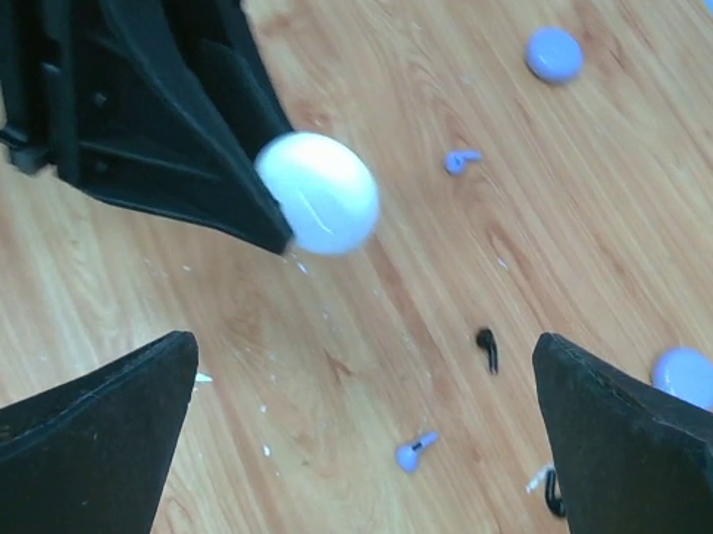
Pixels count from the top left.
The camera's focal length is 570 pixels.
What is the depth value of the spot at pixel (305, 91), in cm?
45.7
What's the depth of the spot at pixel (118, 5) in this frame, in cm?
15.9
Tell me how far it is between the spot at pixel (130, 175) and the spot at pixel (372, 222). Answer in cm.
9.2
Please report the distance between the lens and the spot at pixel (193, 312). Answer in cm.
38.9
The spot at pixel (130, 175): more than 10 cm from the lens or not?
yep
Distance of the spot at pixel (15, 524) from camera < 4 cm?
nope
